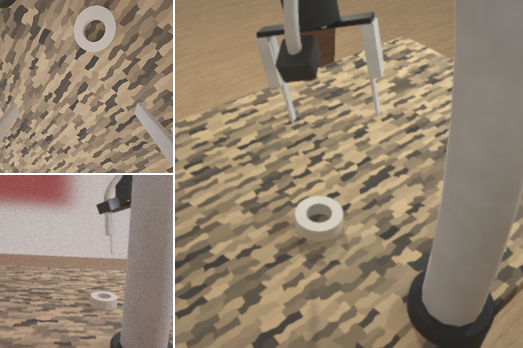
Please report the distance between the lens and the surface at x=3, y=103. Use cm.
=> 26.3 centimetres.
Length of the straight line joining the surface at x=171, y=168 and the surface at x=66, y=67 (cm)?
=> 27.6 centimetres.
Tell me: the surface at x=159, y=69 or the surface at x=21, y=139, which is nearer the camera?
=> The surface at x=159, y=69.
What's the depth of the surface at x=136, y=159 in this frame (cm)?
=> 24.4 centimetres.
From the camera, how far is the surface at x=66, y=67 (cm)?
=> 20.9 centimetres.
